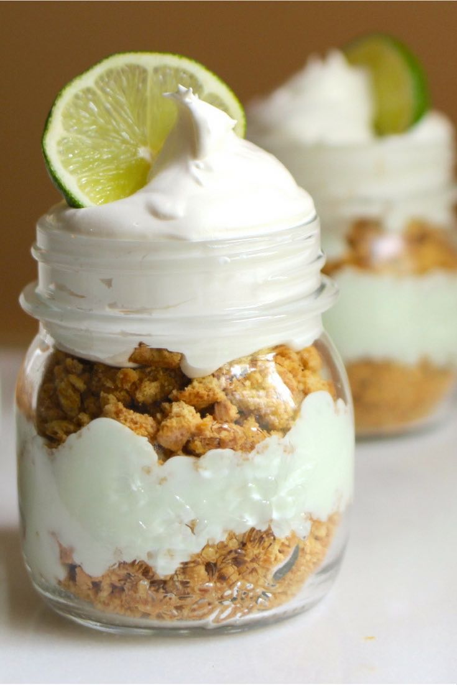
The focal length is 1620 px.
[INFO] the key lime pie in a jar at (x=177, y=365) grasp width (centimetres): 7.6
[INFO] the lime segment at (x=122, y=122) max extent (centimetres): 4.6
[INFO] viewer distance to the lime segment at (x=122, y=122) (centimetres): 40.5
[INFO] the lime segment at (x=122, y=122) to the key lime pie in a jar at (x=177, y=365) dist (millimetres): 67
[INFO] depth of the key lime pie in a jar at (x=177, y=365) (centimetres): 38.1
